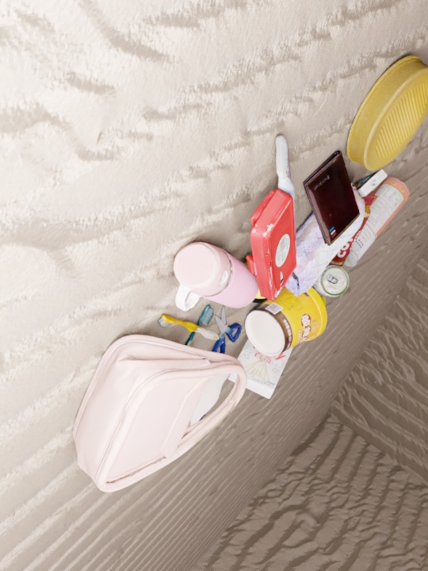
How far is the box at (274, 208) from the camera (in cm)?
96.3
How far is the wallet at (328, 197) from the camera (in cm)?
116.9
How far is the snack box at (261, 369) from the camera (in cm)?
134.8
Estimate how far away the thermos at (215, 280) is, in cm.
93.9
